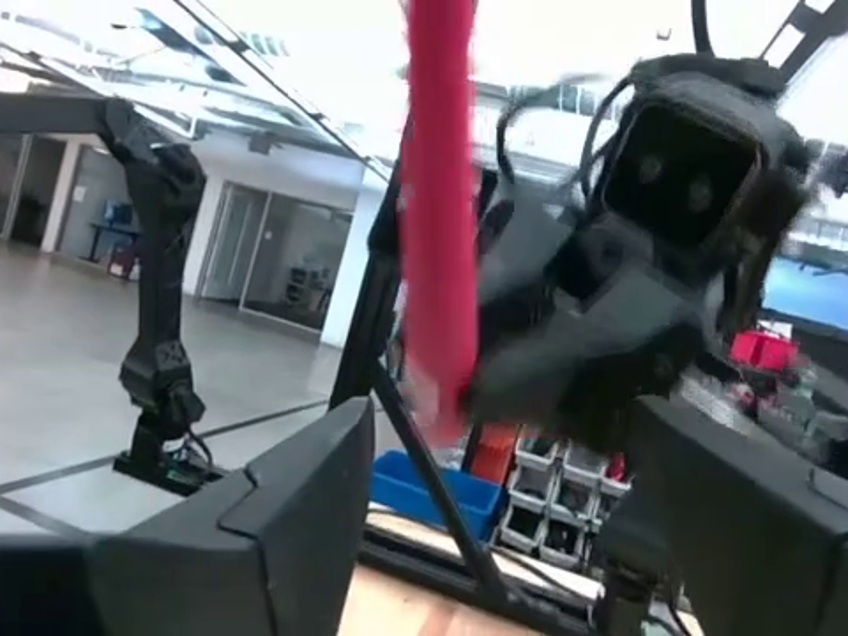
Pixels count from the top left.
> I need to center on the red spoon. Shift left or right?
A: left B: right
A
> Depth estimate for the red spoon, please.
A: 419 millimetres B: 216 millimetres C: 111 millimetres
C
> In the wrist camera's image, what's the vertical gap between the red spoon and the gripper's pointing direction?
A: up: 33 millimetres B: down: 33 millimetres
A
